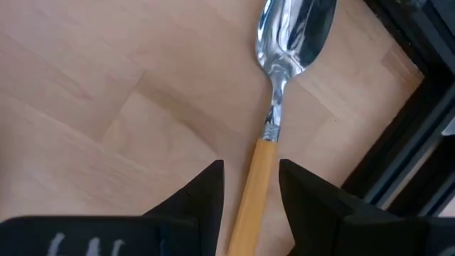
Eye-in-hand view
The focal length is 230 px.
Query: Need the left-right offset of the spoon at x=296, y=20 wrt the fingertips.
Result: 1.1 inches to the right
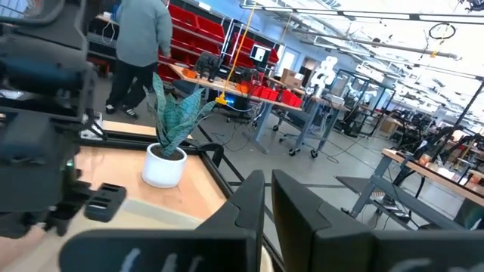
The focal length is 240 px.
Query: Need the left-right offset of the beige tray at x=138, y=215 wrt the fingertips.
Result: 8.2 inches to the left
